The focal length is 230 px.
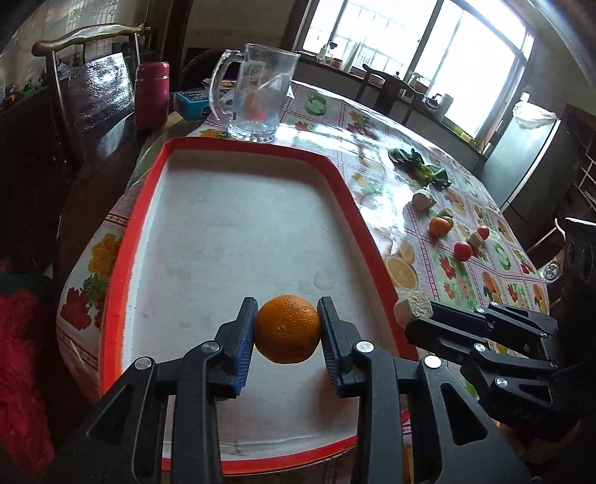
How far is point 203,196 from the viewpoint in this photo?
0.220m

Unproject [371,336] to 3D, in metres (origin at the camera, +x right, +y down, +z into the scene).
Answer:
(0.071, 0.077, 0.172)

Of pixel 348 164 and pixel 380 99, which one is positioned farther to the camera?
pixel 380 99

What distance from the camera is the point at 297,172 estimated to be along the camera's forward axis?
28.3cm

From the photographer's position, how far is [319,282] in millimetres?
194

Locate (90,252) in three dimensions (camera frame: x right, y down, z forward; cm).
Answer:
(-17.4, 0.7, 14.8)

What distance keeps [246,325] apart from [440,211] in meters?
0.434

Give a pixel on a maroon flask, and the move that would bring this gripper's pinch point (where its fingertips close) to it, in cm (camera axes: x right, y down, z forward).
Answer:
(151,95), offset (-24.3, -30.3, 16.4)

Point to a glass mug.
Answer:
(257, 93)

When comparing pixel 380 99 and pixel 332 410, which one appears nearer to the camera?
pixel 332 410

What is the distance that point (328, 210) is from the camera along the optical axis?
26.0 cm

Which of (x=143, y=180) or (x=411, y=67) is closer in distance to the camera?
(x=143, y=180)

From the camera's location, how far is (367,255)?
0.684 ft

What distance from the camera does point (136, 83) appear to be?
0.269 m

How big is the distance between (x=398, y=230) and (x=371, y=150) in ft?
0.743

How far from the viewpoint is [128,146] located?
298mm

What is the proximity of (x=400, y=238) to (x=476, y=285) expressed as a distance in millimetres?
170

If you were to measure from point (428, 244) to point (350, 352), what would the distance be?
0.926 feet

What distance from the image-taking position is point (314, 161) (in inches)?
11.27
